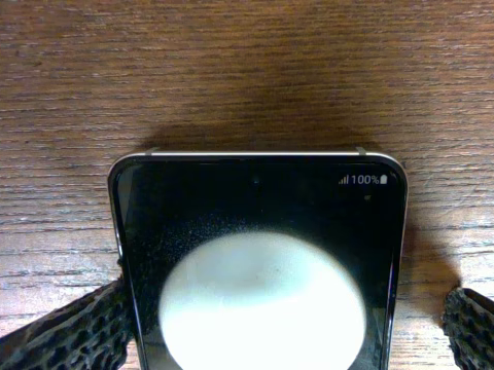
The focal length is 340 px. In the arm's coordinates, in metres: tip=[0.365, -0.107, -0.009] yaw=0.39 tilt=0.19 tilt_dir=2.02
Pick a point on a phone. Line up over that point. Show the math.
Phone: pixel (259, 232)
Where the gripper would land: (294, 303)
Error right in the picture ≈ -0.009 m
Error up in the picture ≈ 0.025 m
Picture right, in the arm's axes = (cos(yaw), sin(yaw)) = (cos(0.39), sin(0.39)) = (0.925, 0.380)
Picture up, in the arm's axes = (-sin(yaw), cos(yaw)) = (-0.380, 0.925)
Move = error right × picture right + error up × picture up = -0.009 × (0.925, 0.380) + 0.025 × (-0.380, 0.925) = (-0.018, 0.020) m
Target = tip + move = (0.365, -0.107) + (-0.018, 0.020) = (0.347, -0.087) m
Distance to move = √((-0.018)² + 0.020²) = 0.027 m
Lined up to begin with (within 0.02 m)? 0.027 ≥ 0.02, so no
